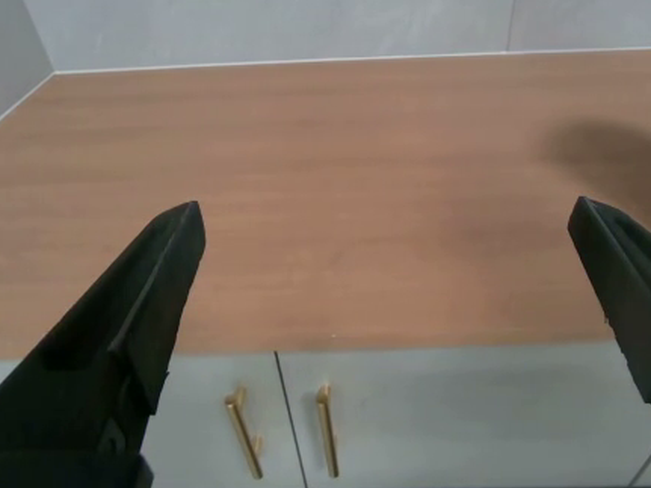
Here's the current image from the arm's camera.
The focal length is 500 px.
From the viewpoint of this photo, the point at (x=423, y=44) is 811 mm away.
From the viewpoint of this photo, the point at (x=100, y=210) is 535 mm away.
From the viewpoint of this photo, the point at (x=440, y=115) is 661 mm away.
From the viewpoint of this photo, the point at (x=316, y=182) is 550 mm away.
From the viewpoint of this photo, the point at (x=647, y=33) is 782 mm away.
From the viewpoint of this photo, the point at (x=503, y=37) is 800 mm away.
